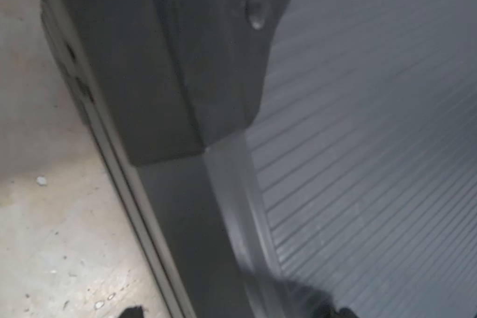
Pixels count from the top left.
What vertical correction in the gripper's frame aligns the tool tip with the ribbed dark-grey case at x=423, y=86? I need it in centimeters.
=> It's 5.3 cm up in the gripper's frame.
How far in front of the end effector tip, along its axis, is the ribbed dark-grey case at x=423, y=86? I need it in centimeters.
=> Something like 3.8 cm.
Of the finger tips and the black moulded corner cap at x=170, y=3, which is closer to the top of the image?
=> The black moulded corner cap at x=170, y=3 is nearer the top of the image than the finger tips.
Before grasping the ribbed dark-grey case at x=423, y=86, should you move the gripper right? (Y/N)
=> Y
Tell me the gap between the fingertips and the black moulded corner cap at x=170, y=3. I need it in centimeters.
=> About 8.3 cm.
